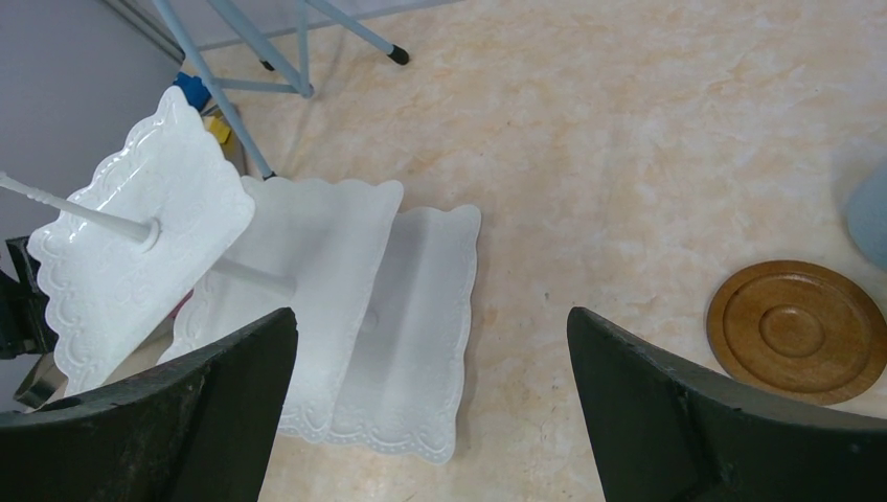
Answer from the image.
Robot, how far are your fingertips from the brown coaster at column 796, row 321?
Approximately 33.1 centimeters
